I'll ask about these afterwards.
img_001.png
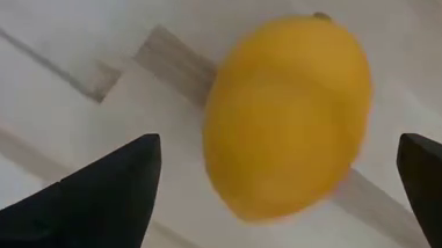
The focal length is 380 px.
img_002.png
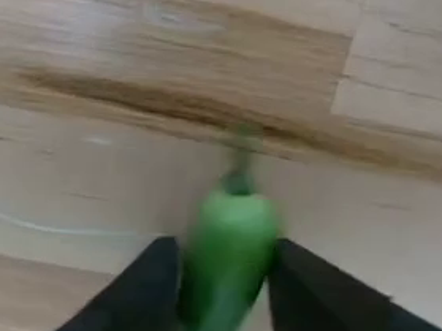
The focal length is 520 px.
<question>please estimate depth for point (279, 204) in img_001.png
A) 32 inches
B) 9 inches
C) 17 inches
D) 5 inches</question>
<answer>D) 5 inches</answer>
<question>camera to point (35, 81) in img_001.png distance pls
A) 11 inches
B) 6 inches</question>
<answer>B) 6 inches</answer>
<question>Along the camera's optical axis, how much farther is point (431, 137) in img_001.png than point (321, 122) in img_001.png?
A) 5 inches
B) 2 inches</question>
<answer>B) 2 inches</answer>
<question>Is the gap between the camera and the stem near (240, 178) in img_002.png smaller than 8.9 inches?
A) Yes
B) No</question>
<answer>A) Yes</answer>
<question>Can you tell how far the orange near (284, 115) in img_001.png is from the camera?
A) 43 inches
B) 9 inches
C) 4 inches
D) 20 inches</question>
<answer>C) 4 inches</answer>
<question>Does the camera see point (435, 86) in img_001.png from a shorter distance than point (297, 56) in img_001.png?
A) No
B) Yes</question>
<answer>A) No</answer>
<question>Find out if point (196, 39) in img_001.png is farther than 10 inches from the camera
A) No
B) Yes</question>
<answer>A) No</answer>
